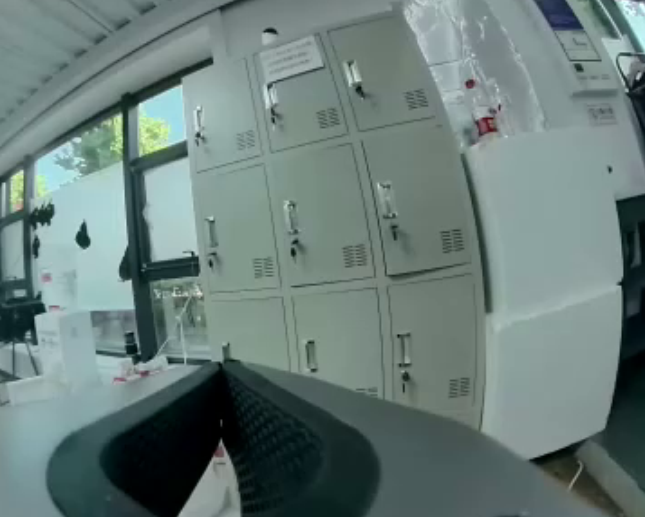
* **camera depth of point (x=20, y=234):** 6.1 ft
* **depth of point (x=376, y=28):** 2.7 ft
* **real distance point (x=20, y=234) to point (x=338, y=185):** 11.5 ft
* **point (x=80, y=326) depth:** 4.4 ft
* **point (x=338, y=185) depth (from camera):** 2.8 ft
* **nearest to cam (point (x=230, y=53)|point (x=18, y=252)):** Point (x=230, y=53)
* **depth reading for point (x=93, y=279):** 5.8 ft
